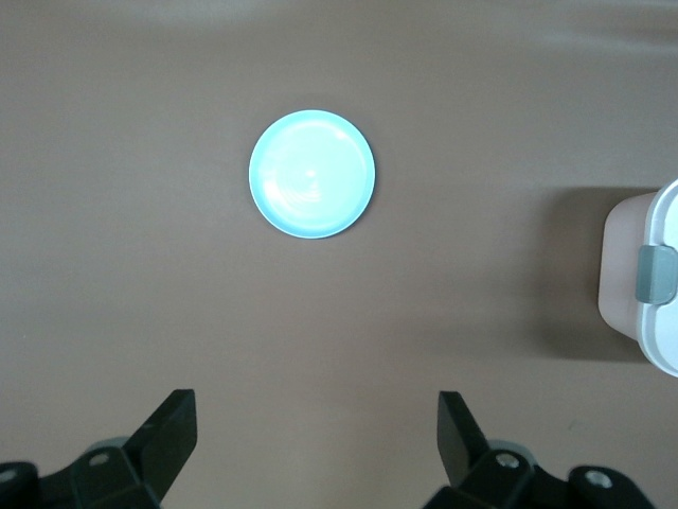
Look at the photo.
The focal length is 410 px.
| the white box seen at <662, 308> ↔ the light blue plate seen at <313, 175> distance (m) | 0.466 |
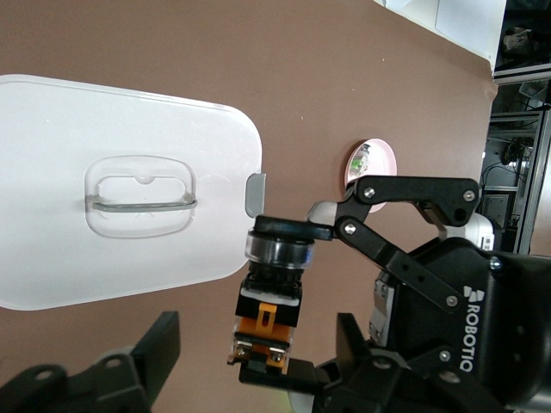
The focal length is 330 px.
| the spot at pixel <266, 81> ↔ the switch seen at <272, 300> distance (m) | 0.563 |
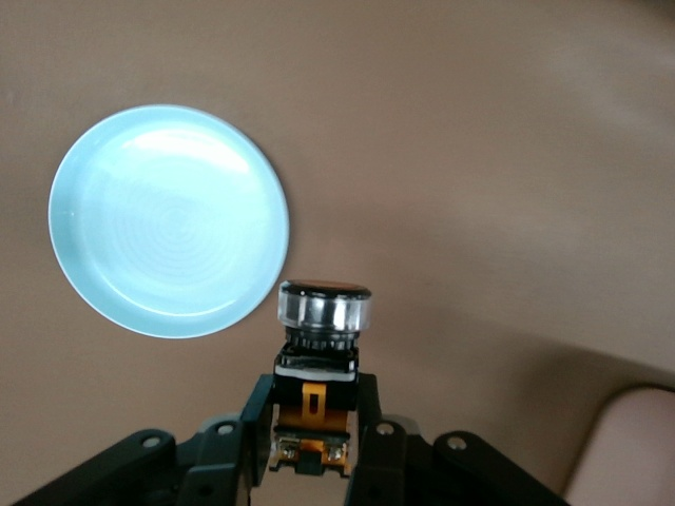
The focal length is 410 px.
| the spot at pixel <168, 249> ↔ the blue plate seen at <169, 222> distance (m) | 0.022 |
